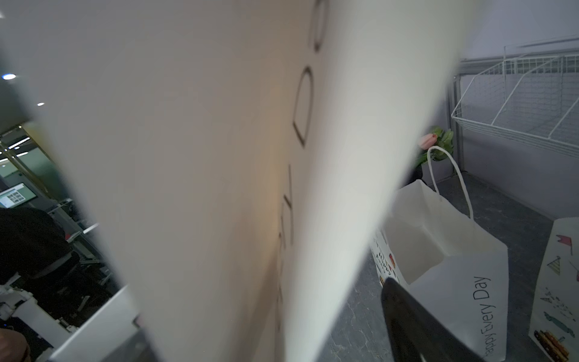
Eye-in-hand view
Question: Could you check if point (501, 334) is closer to the camera than 81 cm?
Answer: Yep

Question: If I'm looking through this camera, how far away is point (525, 76)?
Answer: Around 48.7 cm

Question: Between point (523, 306) and point (470, 187), what's closest to the camera?
Answer: Point (523, 306)

Question: Straight-line distance, point (525, 38) to point (501, 334)?
Answer: Around 59.2 cm

